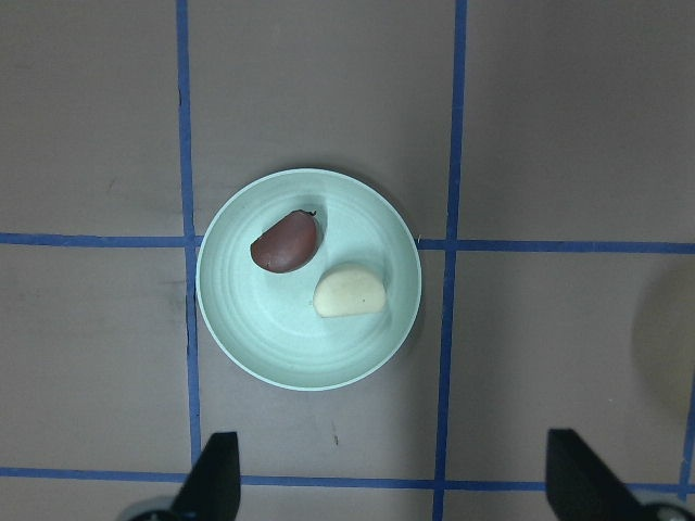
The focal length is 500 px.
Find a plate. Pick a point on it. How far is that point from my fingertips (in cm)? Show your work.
Where the fingertips would meet: at (389, 442), depth ~ 16.0 cm
Plate: at (258, 315), depth ~ 47.3 cm
Ahead = object depth - fingertip depth = 47.3 - 16.0 = 31.3 cm
Right of the fingertips ~ -10.0 cm
Down from the fingertips ~ -0.6 cm
Total distance = sqrt(ahead**2 + right**2 + down**2) = sqrt(31.3**2 + (-10.0)**2 + (-0.6)**2) = 32.9 cm
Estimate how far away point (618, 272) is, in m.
0.47
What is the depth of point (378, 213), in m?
0.45
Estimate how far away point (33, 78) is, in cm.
44.8
